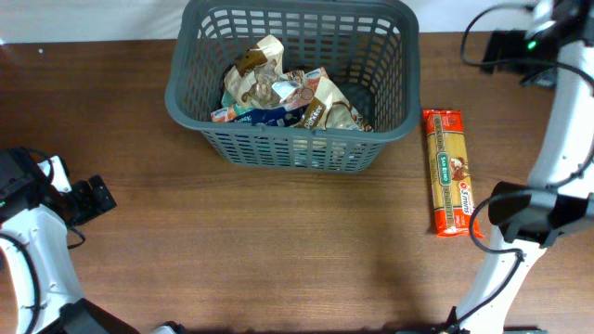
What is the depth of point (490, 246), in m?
0.63
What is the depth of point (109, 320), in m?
0.43
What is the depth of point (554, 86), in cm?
66.0
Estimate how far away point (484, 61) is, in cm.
68.0
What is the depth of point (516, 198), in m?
0.54
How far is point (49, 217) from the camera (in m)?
0.52
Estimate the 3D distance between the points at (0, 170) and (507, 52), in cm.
76.0
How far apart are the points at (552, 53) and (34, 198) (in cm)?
69.9
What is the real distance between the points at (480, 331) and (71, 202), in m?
0.68
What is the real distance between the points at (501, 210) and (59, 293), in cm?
54.2
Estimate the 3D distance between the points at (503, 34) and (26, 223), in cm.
72.8
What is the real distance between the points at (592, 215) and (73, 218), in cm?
72.7
